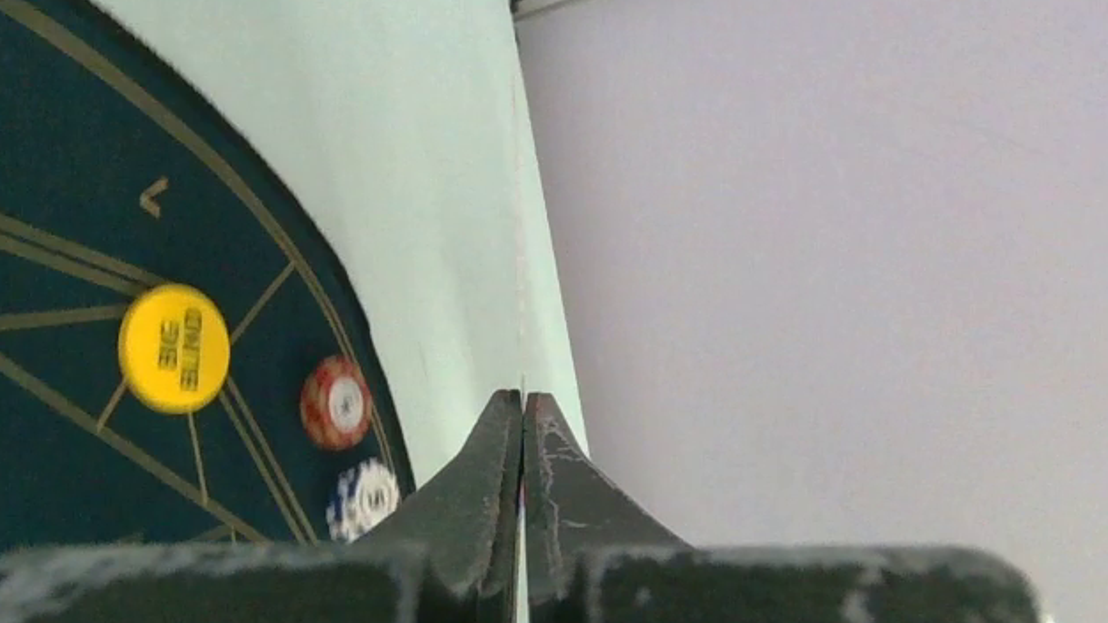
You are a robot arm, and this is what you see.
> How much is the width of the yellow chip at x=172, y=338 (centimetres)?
My estimate is 4.7 cm.
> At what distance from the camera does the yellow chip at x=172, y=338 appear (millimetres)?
Roughly 312 mm from the viewpoint.
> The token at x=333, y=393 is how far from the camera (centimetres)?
38.6 cm from the camera.
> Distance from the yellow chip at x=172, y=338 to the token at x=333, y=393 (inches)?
Roughly 3.7 in.
